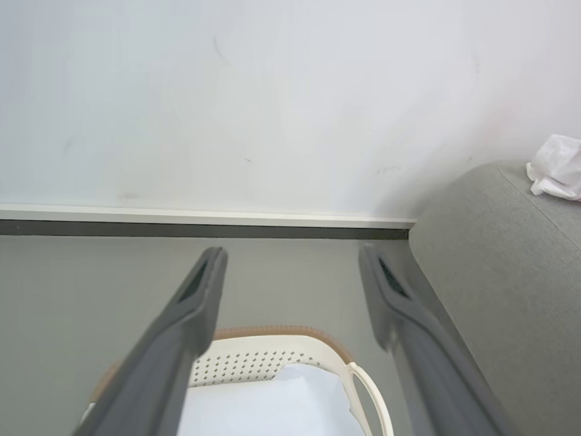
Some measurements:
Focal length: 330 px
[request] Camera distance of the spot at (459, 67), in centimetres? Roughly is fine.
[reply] 56 cm.
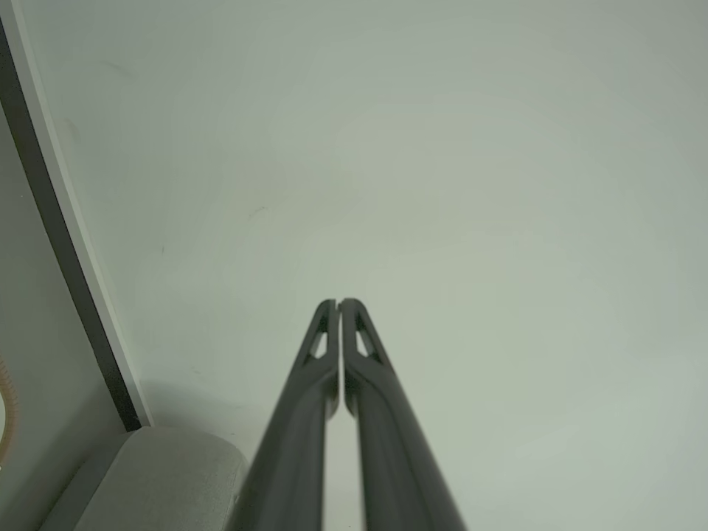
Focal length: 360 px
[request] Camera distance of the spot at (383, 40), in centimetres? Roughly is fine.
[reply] 50 cm.
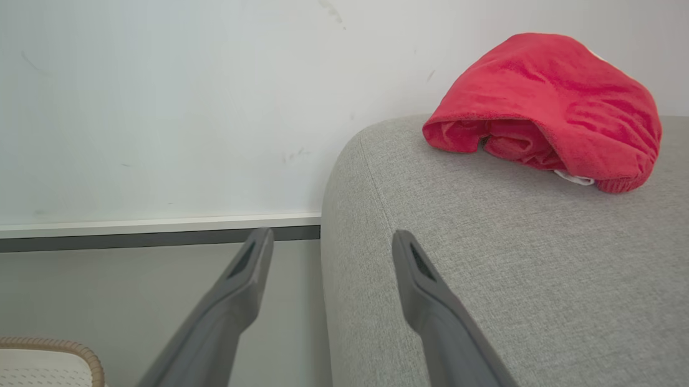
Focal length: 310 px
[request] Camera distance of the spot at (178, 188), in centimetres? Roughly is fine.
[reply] 56 cm.
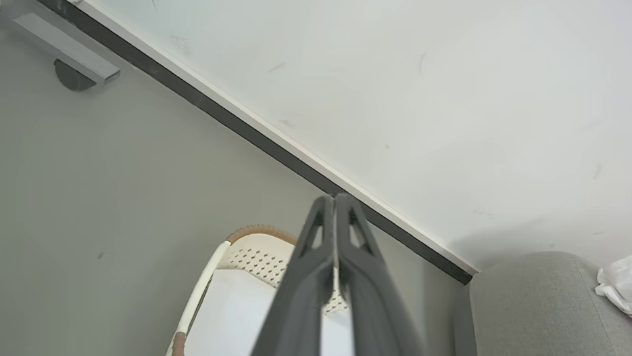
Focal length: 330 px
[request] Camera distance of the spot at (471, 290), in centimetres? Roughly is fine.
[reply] 73 cm.
